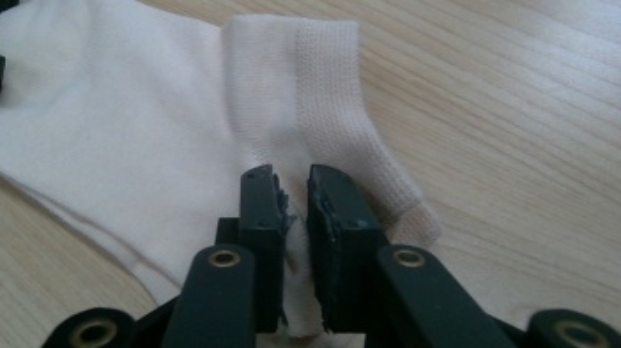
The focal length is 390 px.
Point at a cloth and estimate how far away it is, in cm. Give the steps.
Pixel: (156, 101)
Opposite edges: (92, 240), (270, 16)
Apparent span = √((270 - 92)² + (240 - 16)²) = 286 px
Actual span ≈ 8.2 cm
Depth = focal length × actual span / apparent span = 390 × 8.2 / 286 = 11.2 cm
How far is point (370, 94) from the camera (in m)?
0.14
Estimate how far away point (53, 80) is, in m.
0.13
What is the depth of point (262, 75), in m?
0.11
